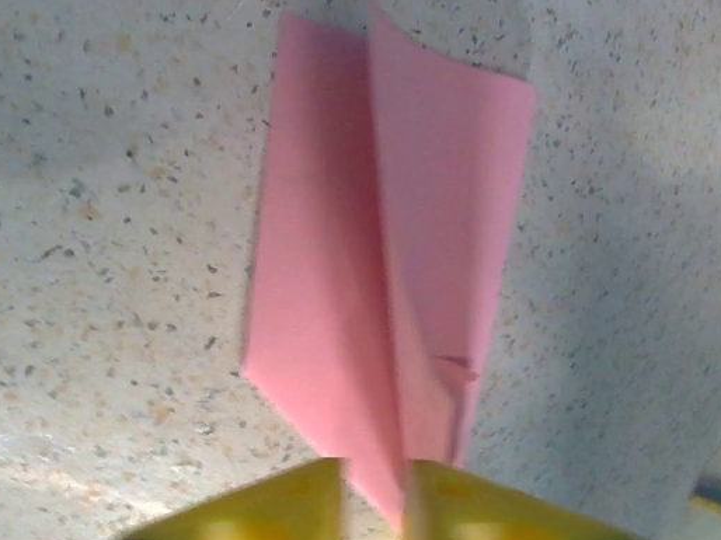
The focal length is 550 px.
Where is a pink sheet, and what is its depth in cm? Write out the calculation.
Location: (397, 142)
Opposite edges: (356, 486), (410, 41)
Size in pixels = sqrt((410 - 356)^2 + (486 - 41)^2) = 448 px
Actual size ≈ 15.3 cm
Depth = focal length * actual size / size in pixels = 550 * 15.3 / 448 = 18.8 cm
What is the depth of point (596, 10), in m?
0.207
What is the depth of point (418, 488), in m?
0.079
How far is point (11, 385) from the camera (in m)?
0.137
